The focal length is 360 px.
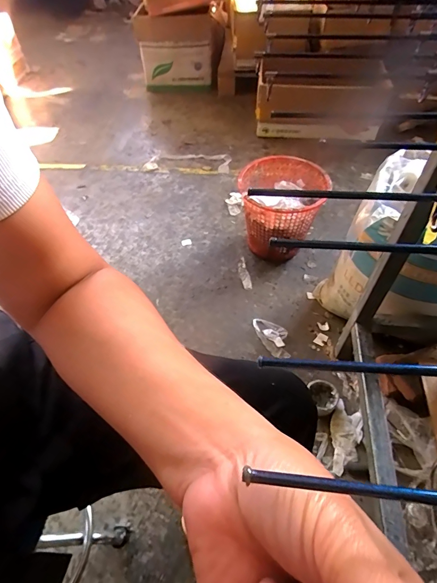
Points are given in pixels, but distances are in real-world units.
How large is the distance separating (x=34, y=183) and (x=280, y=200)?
96.4 cm

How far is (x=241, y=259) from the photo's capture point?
123.0 cm

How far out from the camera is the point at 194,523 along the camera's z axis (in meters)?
0.142

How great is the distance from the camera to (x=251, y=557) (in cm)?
13.2

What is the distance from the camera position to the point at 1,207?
211 millimetres

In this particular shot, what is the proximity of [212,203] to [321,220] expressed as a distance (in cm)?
43.5

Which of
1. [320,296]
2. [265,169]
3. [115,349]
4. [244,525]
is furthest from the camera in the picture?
[265,169]

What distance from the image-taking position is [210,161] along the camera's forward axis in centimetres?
160.7

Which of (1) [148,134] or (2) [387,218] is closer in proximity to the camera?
(2) [387,218]

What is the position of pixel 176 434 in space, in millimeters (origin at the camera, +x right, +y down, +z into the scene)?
(-21, 71, 173)

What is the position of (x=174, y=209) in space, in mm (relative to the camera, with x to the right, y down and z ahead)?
(-171, -314, 1395)

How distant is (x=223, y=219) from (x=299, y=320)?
1.708 feet

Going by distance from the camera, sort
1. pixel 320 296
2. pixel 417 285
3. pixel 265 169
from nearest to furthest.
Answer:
pixel 417 285 < pixel 320 296 < pixel 265 169

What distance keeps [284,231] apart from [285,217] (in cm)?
5.4

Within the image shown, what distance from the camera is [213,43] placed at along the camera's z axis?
193.3 cm

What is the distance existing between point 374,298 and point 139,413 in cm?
73.9

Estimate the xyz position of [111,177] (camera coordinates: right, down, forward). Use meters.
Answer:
(-0.465, -0.489, 1.557)

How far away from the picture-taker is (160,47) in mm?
1846

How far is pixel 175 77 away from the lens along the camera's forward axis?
1.972m

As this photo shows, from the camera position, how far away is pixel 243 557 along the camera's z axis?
0.132m

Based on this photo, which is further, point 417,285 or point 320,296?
point 320,296

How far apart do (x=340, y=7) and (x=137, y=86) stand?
1.196 meters

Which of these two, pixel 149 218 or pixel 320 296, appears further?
pixel 149 218
